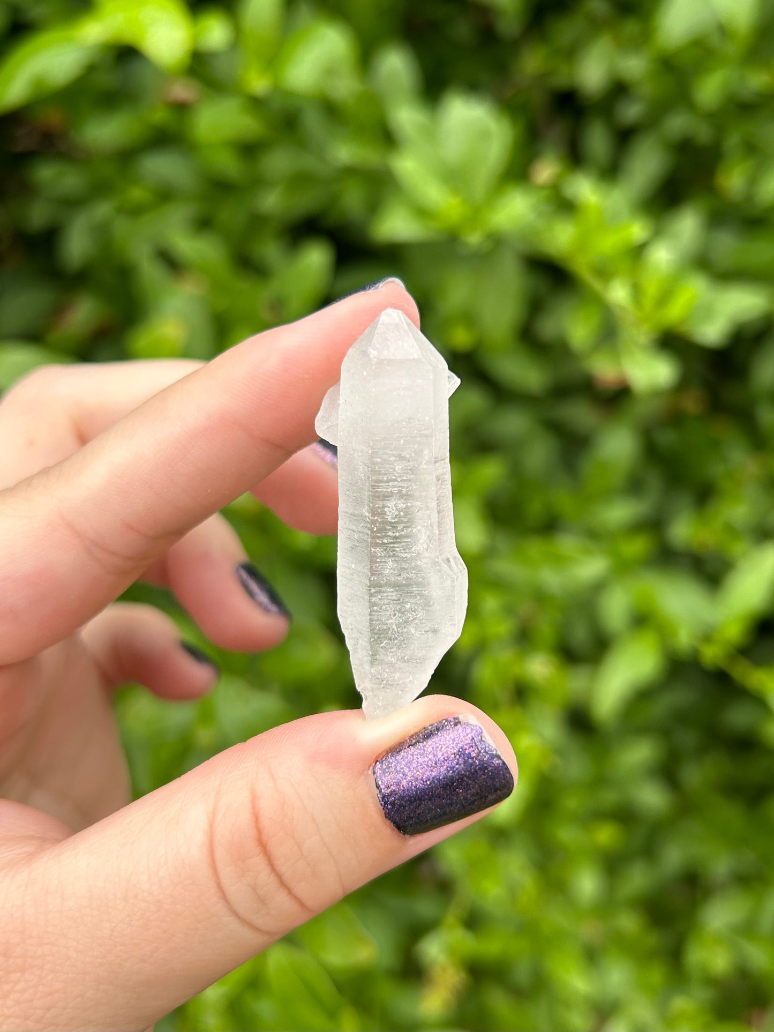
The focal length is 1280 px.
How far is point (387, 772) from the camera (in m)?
0.290
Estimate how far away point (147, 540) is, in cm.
32.3
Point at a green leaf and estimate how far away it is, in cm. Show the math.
Location: (473, 143)
Edges: (464, 93), (481, 201)
Apparent span = √((481 − 464)² + (201 − 93)²) = 109 px
Real span ≈ 3.5 cm
Depth = focal length × real span / apparent span = 1280 × 3.5 / 109 = 41.1 cm
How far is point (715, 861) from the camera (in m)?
0.518
